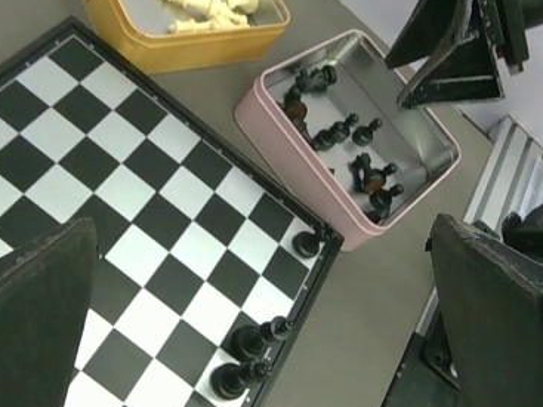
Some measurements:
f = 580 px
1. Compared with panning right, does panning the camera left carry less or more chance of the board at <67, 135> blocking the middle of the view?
more
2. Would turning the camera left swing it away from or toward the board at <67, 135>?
toward
